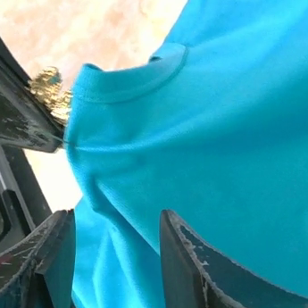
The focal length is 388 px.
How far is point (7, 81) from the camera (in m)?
0.171
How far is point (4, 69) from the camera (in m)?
0.173
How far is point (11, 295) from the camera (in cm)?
7.3
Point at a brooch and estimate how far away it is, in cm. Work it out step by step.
Pixel: (50, 91)
Endpoints: (38, 74), (69, 112)
Apparent size = sqrt((69 - 38)^2 + (112 - 74)^2) = 49 px
Physical size ≈ 2.2 cm
Distance from the camera = focal length * physical size / apparent size = 388 * 2.2 / 49 = 17.4 cm
